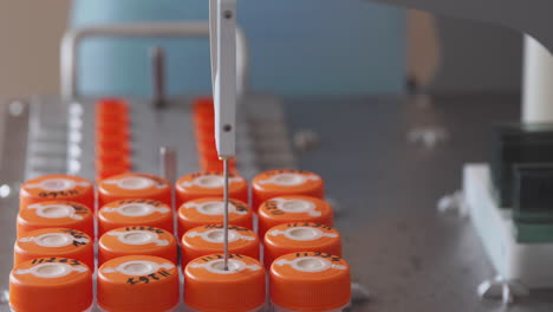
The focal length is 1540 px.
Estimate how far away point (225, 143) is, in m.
0.642
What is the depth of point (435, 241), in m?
0.818
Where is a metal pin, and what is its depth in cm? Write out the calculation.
Pixel: (226, 213)
Endpoints: (226, 158), (226, 270)
Size in the image = 270 − 158 = 112 px
Physical size ≈ 4.8 cm
Distance = focal length × physical size / size in the image = 1540 × 4.8 / 112 = 66.0 cm
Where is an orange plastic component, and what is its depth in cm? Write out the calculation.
Pixel: (54, 246)
Endpoints: (14, 246), (93, 246)
Size in the image = 93 − 14 = 79 px
Physical size ≈ 3.6 cm
Distance = focal length × physical size / size in the image = 1540 × 3.6 / 79 = 70.2 cm
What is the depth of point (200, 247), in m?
0.695
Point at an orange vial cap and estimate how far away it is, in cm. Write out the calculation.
Pixel: (137, 244)
Endpoints: (98, 244), (175, 242)
Size in the image = √((175 − 98)² + (244 − 242)²) = 77 px
Physical size ≈ 3.5 cm
Distance = focal length × physical size / size in the image = 1540 × 3.5 / 77 = 70.0 cm
